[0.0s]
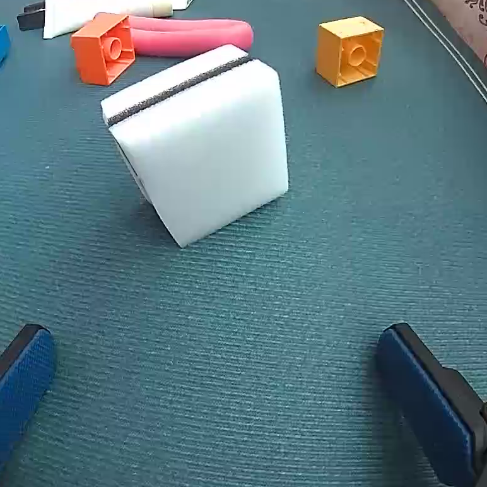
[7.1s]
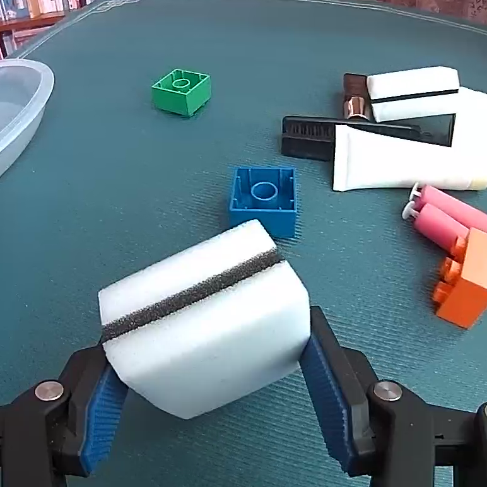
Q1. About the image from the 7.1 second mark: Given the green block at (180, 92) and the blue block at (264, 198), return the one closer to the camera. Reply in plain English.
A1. Between the green block at (180, 92) and the blue block at (264, 198), the one closer to the camera is the blue block.

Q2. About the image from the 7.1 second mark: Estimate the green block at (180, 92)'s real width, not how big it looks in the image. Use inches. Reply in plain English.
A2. The real width of the green block at (180, 92) is roughly 1.8in.

